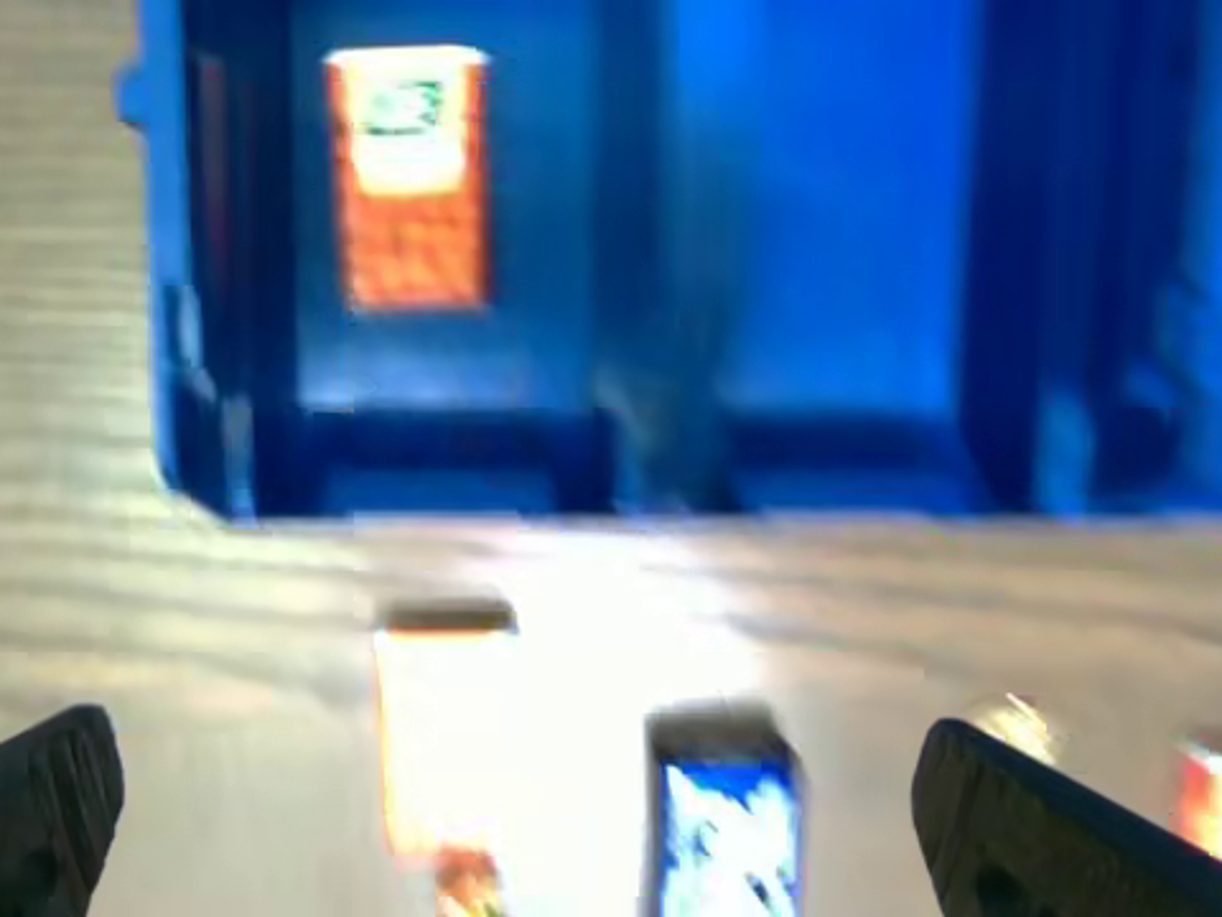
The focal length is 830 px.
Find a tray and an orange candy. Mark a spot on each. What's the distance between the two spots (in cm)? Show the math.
Tray: pixel (821, 472), depth ~ 21.5 cm
Orange candy: pixel (408, 174), depth ~ 19.9 cm
Gap across the image ~ 12.8 cm
Depth gap = 21.5 - 19.9 = 1.6 cm
Straight-line distance = sqrt(gap across the image**2 + depth gap**2) = sqrt(12.8**2 + 1.6**2) = 12.9 cm
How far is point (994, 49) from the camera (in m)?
0.213
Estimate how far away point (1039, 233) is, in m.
0.191
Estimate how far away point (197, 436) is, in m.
0.161
